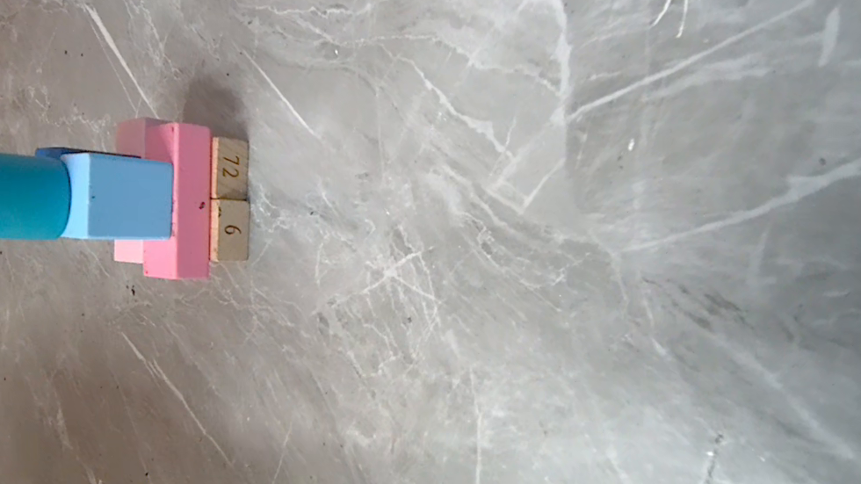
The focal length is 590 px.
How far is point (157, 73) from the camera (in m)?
0.313
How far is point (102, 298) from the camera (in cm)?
35.1
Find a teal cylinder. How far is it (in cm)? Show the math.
Pixel: (16, 185)
Opposite edges: (14, 155), (14, 239)
Size in pixels = 239 - 155 = 84 px
Actual size ~ 2.9 cm
Depth = focal length * actual size / size in pixels = 590 * 2.9 / 84 = 20.4 cm
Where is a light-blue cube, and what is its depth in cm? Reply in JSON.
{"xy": [121, 189], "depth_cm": 22.5}
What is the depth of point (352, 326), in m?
0.220
